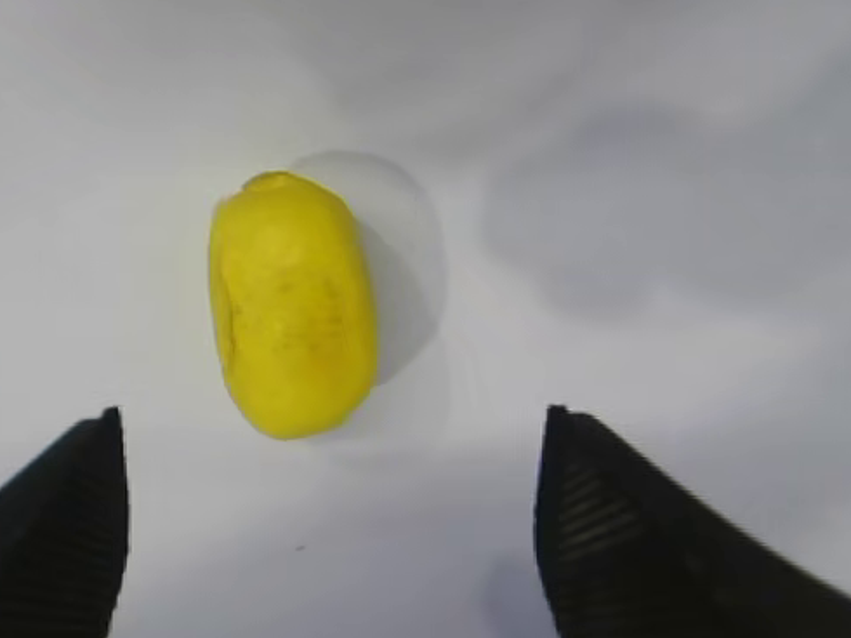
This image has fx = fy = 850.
how much to nudge the hand left or right for the lemon at pixel (294, 308)
(in m) Answer: Left 0.007 metres
Does the TCP fall short of the lemon at pixel (294, 308) after 0.17 metres along its heading? Write 1 for yes and 0 for no. Answer: 0
